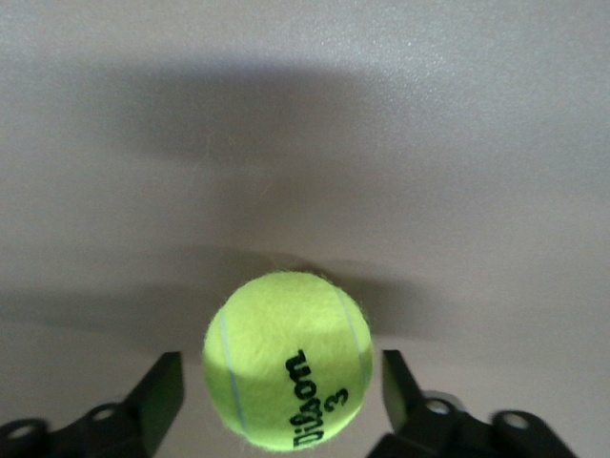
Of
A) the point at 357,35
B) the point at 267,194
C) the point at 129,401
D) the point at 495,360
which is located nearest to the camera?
the point at 129,401

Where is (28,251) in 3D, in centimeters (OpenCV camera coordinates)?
(-13.1, 1.0, 17.2)

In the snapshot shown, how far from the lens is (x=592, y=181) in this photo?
154 millimetres

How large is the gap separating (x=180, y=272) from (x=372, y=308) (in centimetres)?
9.3

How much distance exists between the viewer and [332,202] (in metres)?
0.161

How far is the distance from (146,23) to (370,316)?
157 millimetres

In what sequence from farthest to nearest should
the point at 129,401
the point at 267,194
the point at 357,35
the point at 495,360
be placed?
the point at 495,360, the point at 267,194, the point at 357,35, the point at 129,401

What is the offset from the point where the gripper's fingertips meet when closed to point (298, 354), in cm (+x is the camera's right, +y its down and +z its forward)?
(0.8, -1.8, -4.0)

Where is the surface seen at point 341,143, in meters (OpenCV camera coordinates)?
(0.014, -0.036, 0.152)

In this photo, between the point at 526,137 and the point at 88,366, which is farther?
the point at 88,366

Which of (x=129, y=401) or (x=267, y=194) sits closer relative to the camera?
(x=129, y=401)

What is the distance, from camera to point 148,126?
15.1cm

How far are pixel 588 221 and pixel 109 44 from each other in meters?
0.212

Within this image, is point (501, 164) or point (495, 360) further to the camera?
point (495, 360)

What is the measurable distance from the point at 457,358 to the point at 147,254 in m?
0.162

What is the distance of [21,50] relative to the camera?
0.142 metres

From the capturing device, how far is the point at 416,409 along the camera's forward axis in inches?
4.29

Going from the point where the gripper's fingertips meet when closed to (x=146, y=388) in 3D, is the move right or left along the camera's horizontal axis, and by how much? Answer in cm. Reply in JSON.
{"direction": "left", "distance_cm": 4.4}

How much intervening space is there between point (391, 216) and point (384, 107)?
0.046 metres

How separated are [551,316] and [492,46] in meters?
0.128

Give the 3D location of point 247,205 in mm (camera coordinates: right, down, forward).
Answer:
(-26, -11, 164)

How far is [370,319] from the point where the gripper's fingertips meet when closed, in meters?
0.048

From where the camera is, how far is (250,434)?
0.434 ft

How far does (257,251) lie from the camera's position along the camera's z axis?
17.0 cm

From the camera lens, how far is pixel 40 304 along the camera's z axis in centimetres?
18.2

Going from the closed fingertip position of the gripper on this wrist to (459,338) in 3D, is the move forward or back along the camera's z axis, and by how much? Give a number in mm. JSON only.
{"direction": "forward", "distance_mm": 19}

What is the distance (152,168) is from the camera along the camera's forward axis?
157mm
